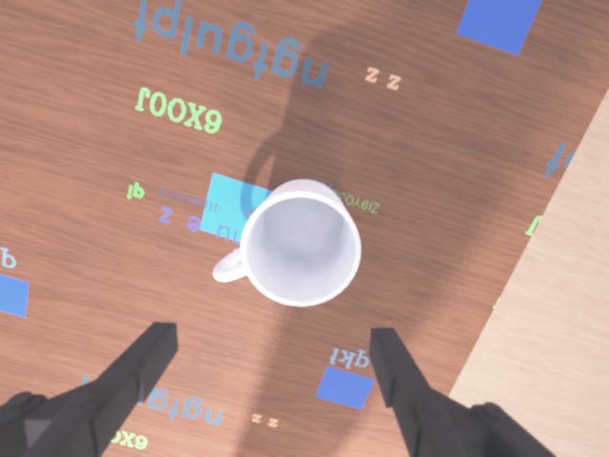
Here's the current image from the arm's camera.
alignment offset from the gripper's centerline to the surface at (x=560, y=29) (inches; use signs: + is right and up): [8.6, 6.6]
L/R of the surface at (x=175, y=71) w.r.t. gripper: left
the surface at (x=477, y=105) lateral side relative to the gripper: right
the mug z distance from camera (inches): 11.4
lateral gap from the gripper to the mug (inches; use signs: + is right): 0.2
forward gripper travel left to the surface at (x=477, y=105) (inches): 6.7
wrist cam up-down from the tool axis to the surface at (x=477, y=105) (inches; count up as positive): 4.4
